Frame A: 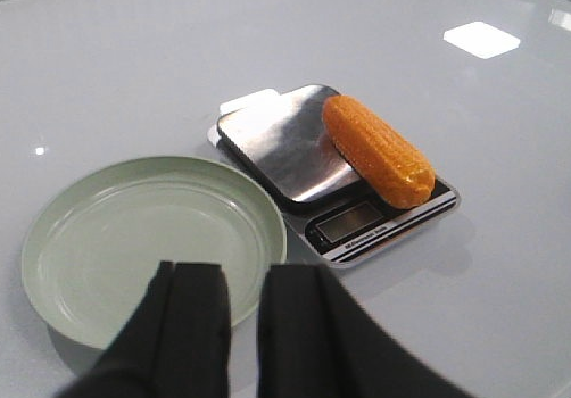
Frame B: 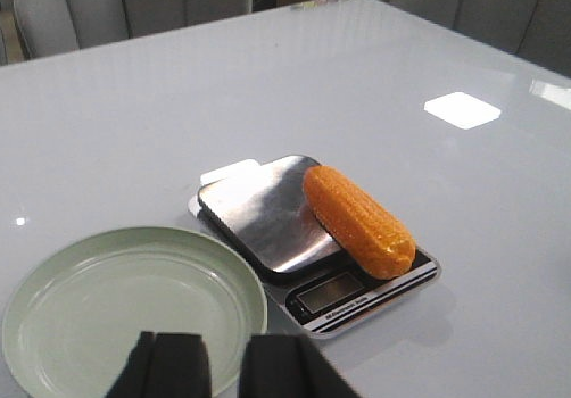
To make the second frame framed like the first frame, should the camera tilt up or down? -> Down
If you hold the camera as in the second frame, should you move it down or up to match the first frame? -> Down
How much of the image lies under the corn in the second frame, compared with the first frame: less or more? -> Less
